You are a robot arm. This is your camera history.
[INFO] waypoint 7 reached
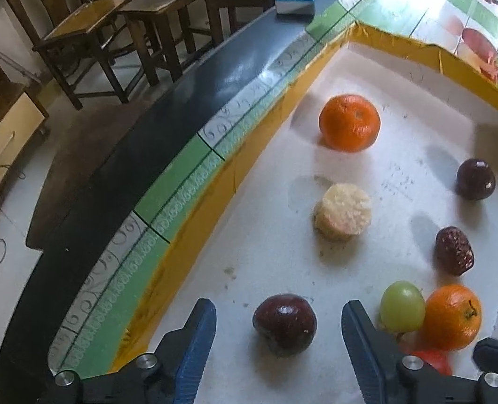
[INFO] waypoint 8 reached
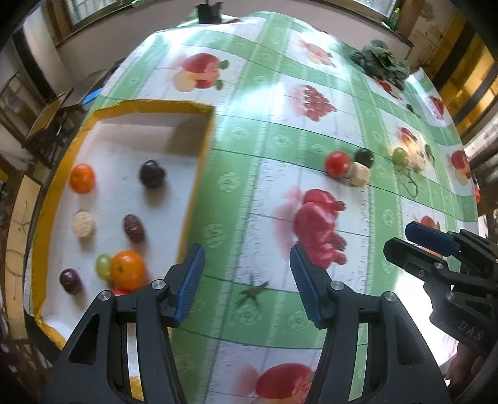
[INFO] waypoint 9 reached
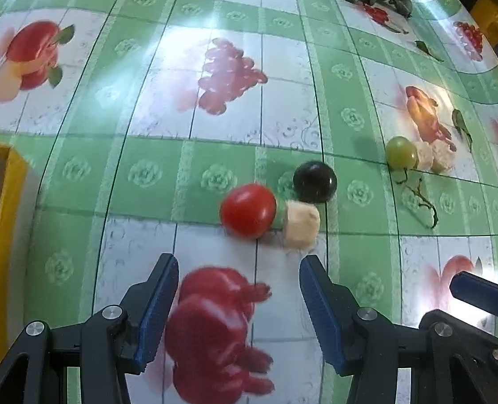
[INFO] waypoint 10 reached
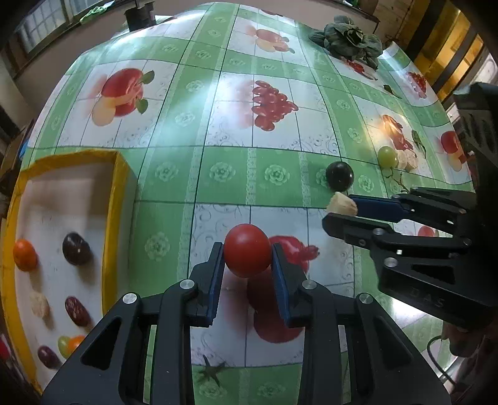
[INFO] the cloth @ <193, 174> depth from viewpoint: 16.6 cm
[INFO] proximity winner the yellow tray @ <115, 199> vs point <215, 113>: The yellow tray @ <115, 199>
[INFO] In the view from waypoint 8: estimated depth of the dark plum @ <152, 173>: 17.3 cm
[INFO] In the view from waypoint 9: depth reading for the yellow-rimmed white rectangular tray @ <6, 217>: 10.9 cm
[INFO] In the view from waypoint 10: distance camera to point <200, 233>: 14.9 cm
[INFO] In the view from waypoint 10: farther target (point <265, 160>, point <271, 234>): Point <265, 160>
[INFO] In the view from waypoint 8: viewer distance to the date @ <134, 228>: 15.7 cm
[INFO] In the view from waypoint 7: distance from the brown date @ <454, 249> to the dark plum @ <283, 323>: 10.6 cm
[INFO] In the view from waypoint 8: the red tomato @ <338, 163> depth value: 19.2 cm
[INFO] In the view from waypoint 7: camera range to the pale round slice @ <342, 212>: 14.5 cm
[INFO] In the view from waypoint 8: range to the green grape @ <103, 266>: 13.8 cm
